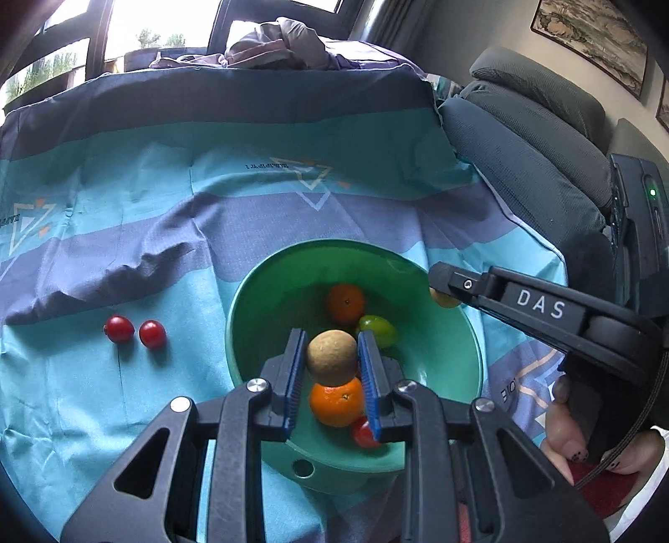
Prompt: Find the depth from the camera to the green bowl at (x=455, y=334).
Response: The depth is 8.8 inches.

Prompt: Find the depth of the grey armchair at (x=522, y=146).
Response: The depth is 21.6 inches.

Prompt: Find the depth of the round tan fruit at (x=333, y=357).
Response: The depth is 4.1 inches.

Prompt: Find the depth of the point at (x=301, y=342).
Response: The depth is 4.3 inches.

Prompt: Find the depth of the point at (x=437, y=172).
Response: The depth is 22.4 inches.

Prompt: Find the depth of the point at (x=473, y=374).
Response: The depth is 7.0 inches.

